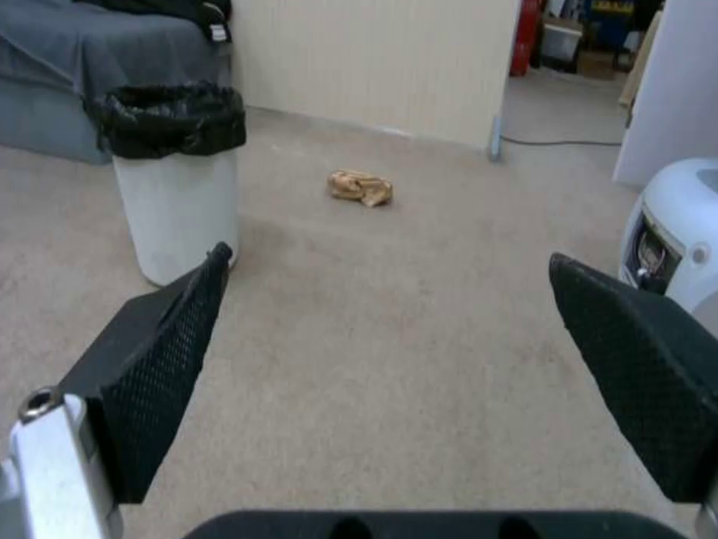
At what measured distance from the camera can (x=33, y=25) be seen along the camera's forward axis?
1.00m

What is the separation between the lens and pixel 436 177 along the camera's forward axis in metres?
1.28

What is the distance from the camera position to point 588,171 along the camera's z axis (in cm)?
146.0

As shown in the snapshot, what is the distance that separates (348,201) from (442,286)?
1.261 ft

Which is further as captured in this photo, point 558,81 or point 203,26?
point 558,81

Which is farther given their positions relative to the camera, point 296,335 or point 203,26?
point 203,26

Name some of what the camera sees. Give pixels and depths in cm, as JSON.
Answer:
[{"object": "bin", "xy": [177, 202], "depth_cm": 65.2}]

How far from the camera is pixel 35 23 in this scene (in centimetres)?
100.2

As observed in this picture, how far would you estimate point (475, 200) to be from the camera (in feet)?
3.79

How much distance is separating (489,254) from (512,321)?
0.21 meters

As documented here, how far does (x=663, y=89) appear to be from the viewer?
4.152ft

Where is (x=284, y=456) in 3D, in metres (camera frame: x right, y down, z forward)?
(-0.095, 0.179, 0.484)

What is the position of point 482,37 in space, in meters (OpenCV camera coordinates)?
(0.476, -0.668, 1.446)

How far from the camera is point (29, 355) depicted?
0.57 m

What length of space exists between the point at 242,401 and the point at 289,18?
54.64 inches

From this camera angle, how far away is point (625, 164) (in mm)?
1379

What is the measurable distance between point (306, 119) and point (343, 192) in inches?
27.46

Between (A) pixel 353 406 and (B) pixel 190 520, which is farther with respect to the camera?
(A) pixel 353 406
